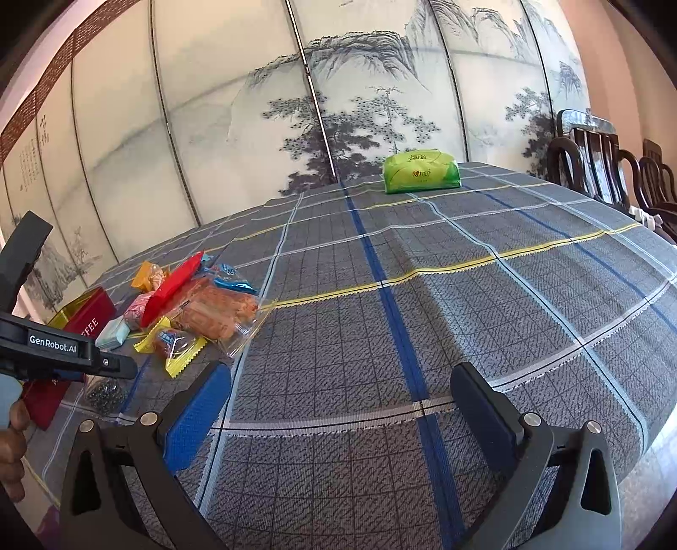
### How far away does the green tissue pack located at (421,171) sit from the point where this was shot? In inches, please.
15.5 in.

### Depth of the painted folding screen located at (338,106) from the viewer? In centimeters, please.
Its depth is about 64.8 cm.

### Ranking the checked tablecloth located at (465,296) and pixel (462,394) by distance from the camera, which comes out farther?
It's the checked tablecloth located at (465,296).

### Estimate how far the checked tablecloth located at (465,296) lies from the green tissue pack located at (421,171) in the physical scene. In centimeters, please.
31.0 cm

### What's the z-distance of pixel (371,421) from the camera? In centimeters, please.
I'd say 10.8 cm.

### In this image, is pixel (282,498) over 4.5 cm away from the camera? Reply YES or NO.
YES

